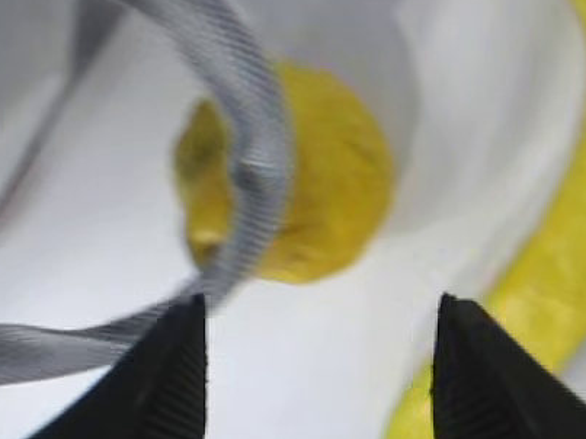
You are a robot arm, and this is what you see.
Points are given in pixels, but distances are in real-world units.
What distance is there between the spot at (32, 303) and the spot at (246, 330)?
About 5.8 inches.

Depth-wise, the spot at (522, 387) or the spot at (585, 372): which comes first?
The spot at (522, 387).

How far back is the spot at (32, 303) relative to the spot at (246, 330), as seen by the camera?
About 2.8 inches.

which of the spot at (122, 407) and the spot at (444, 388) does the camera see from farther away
The spot at (444, 388).

